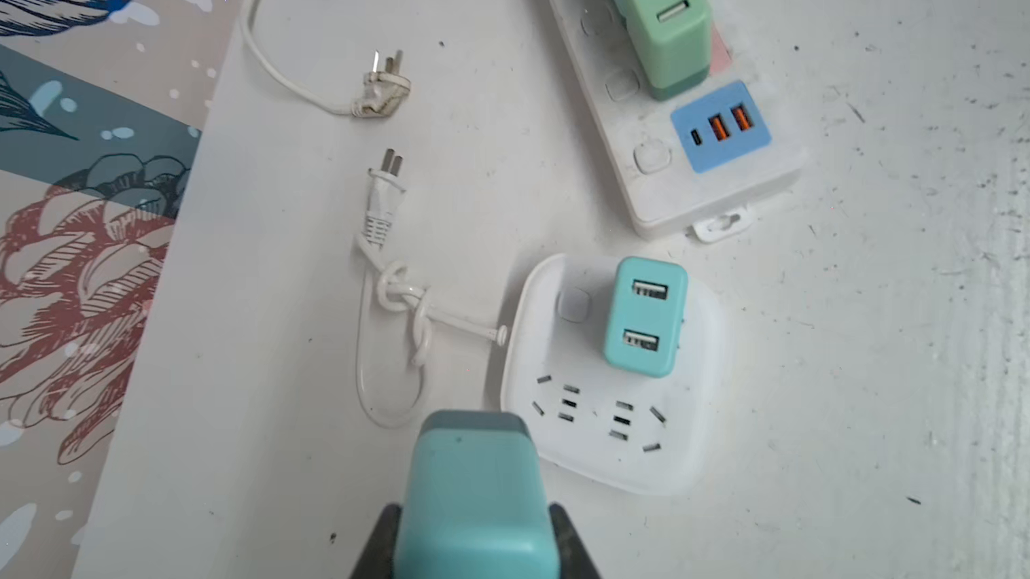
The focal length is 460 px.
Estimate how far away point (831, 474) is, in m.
0.199
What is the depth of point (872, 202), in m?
0.211
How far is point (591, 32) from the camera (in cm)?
25.2
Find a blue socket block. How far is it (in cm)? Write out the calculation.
Pixel: (721, 128)
Edge pixels: (707, 95), (734, 158)
Size in pixels = √((734 − 707)² + (158 − 95)²) = 69 px
Real size ≈ 3.2 cm
Depth = focal length × real size ÷ size in pixels = 460 × 3.2 ÷ 69 = 21.3 cm
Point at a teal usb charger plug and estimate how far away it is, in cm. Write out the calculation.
Pixel: (645, 324)
Edge pixels: (610, 310), (681, 323)
Size in pixels = √((681 − 610)² + (323 − 310)²) = 72 px
Real size ≈ 2.5 cm
Depth = focal length × real size ÷ size in pixels = 460 × 2.5 ÷ 72 = 16.0 cm
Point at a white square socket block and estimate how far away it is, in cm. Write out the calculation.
Pixel: (622, 426)
Edge pixels: (509, 345), (711, 397)
Size in pixels = √((711 − 509)² + (397 − 345)²) = 209 px
Real size ≈ 9.4 cm
Depth = focal length × real size ÷ size in pixels = 460 × 9.4 ÷ 209 = 20.7 cm
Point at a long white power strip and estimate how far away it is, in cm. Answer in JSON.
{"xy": [676, 199], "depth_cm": 21.8}
